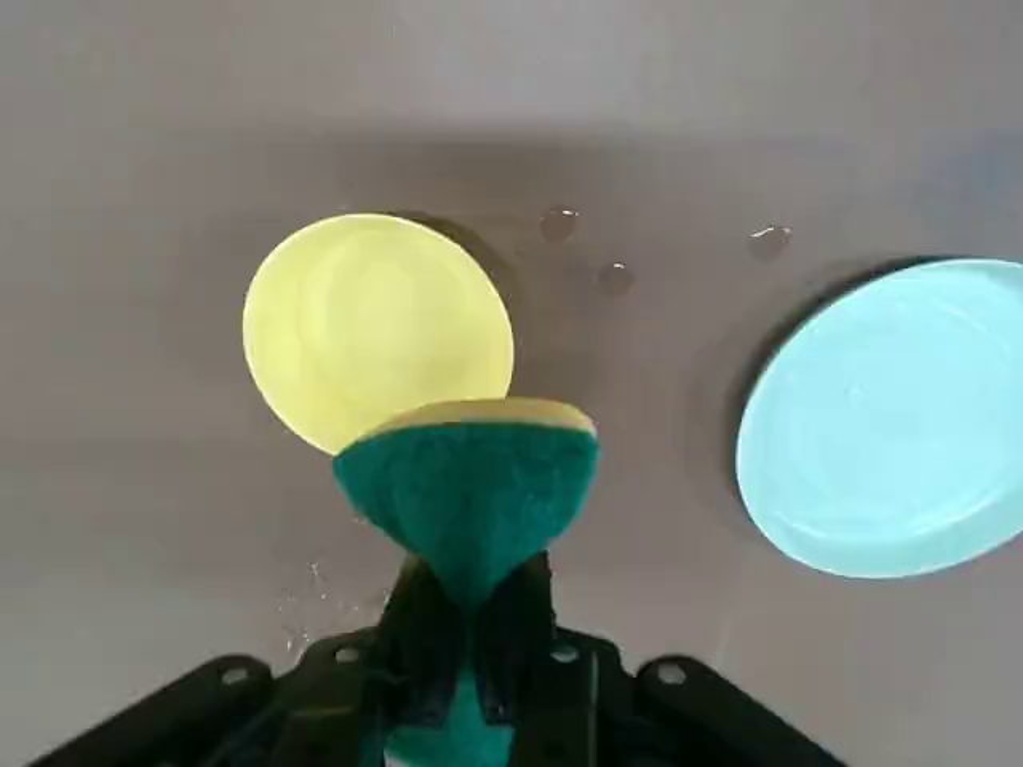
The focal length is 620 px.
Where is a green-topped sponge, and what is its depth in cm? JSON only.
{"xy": [477, 483], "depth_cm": 12.7}
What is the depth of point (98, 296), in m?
0.312
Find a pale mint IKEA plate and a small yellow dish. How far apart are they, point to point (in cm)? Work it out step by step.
Pale mint IKEA plate: at (879, 454), depth ≈ 33.7 cm
Small yellow dish: at (374, 320), depth ≈ 30.7 cm
Gap across the image ≈ 27.9 cm
Depth gap = 33.7 - 30.7 = 3.0 cm
Distance = √(gap across the image² + depth gap²) = √(27.9² + 3.0²) = 28.1 cm
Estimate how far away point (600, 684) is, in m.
0.099
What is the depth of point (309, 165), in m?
0.283
